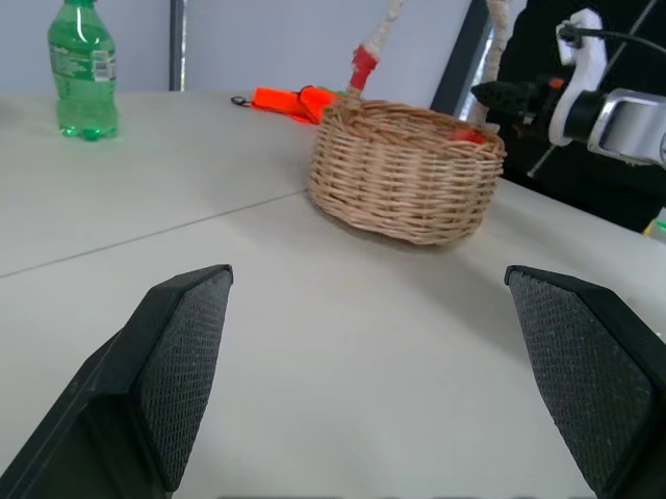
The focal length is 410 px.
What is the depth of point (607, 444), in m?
0.06
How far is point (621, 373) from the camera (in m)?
0.06
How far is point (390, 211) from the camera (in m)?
0.38
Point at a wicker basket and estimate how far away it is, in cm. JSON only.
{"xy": [391, 172], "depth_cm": 36.0}
